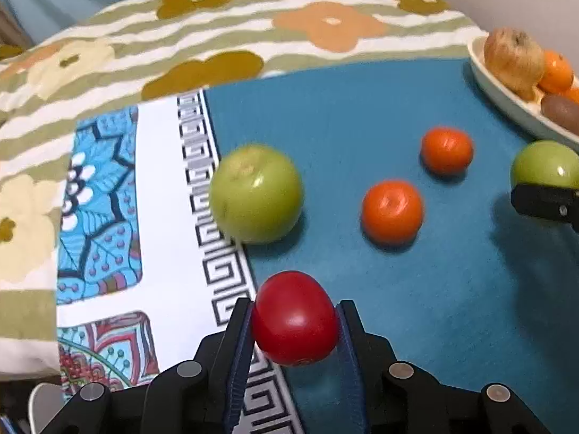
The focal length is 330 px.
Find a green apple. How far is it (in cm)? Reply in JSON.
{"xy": [255, 188], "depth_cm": 15.7}
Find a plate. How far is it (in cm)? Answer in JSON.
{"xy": [526, 114], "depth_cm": 22.4}
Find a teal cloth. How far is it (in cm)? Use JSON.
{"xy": [494, 294], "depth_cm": 17.2}
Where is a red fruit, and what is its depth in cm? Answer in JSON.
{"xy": [293, 318], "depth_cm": 10.1}
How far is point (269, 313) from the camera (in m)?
0.104
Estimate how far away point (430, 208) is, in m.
0.205
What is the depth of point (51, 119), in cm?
55.2
